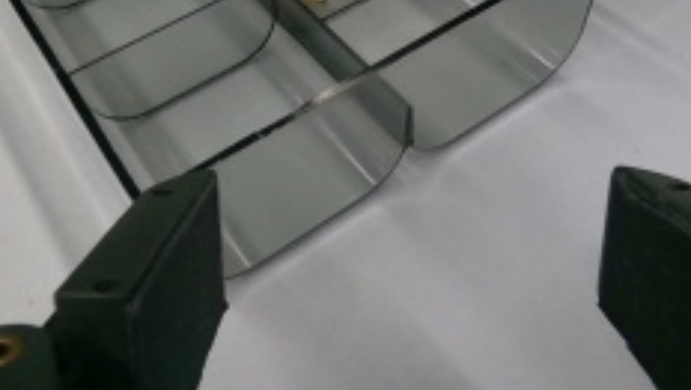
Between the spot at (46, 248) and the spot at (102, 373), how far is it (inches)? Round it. 4 inches
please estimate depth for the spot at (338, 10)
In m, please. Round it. 0.20 meters
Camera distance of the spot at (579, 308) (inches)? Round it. 6 inches
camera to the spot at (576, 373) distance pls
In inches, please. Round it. 5 inches
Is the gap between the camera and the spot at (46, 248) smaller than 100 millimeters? no
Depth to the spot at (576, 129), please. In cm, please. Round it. 17 centimeters
